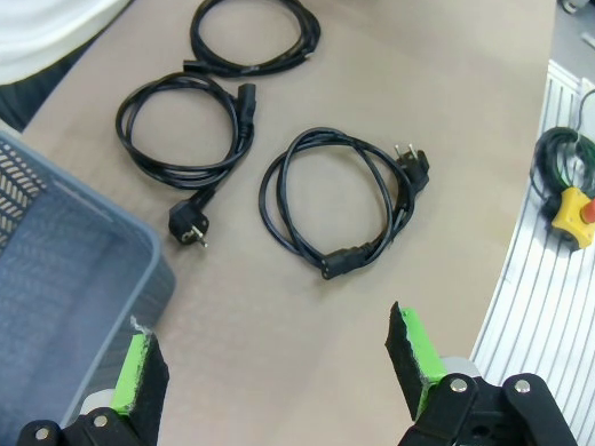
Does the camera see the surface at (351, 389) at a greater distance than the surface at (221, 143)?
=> no
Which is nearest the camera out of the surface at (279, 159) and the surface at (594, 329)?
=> the surface at (279, 159)
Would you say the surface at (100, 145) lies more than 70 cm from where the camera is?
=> no
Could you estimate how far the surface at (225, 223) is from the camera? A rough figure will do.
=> 43 cm
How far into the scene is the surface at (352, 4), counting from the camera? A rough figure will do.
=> 54 cm
